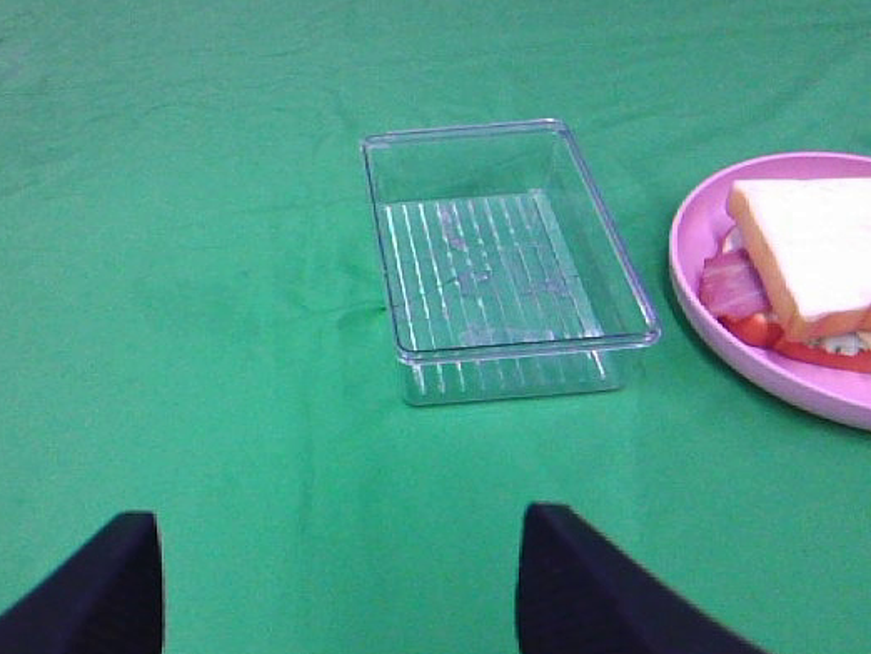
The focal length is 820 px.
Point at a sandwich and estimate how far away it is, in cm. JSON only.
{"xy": [790, 277], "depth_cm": 42.6}
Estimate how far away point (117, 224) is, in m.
0.554
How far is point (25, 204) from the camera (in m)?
0.570
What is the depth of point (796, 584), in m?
0.377
